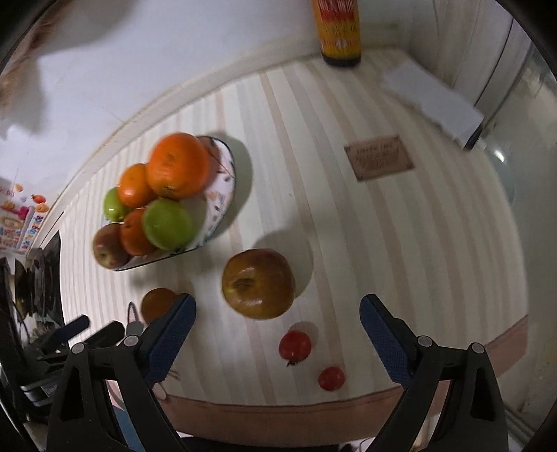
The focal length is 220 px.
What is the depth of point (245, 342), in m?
0.214
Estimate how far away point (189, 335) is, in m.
0.234
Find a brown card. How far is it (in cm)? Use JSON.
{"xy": [379, 157], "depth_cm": 21.0}
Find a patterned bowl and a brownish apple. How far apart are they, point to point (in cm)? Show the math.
Patterned bowl: at (222, 194), depth ≈ 23.7 cm
Brownish apple: at (258, 282), depth ≈ 16.5 cm
Difference in the image plane ≈ 9.6 cm
Depth difference = 23.7 − 16.5 = 7.2 cm
Total distance = √(difference in the image plane² + depth difference²) = √(9.6² + 7.2²) = 12.0 cm
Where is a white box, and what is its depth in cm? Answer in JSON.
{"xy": [432, 104], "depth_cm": 18.5}
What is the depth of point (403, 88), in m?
0.200
